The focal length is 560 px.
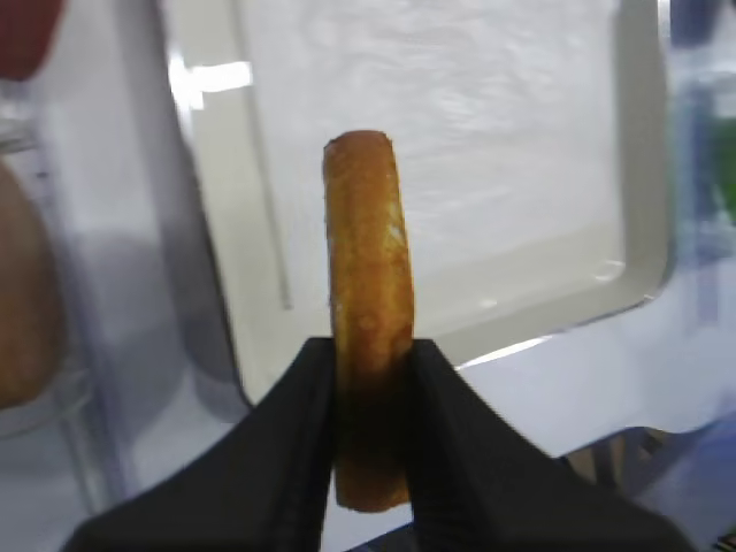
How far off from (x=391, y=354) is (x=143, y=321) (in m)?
0.195

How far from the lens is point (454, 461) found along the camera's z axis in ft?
0.235

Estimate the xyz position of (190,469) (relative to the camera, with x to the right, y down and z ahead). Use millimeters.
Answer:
(-22, 27, 70)

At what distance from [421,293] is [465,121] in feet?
0.316

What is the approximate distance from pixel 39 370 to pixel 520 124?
0.255 m

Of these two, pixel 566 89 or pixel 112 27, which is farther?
pixel 566 89

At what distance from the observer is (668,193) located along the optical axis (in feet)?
1.047

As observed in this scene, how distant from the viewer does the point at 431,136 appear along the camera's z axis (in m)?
0.298

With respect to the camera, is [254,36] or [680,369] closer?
[254,36]

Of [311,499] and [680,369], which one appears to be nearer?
[311,499]

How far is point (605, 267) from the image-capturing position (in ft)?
1.142

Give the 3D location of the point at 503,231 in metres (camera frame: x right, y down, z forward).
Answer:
(0.076, -0.010, 0.321)

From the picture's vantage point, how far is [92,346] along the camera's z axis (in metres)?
0.261

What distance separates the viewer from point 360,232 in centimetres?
11.1

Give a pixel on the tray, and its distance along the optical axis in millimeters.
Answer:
(220, 173), 267 millimeters

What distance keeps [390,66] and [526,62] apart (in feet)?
0.257

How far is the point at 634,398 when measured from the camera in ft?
1.232

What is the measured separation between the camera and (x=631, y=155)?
332 millimetres
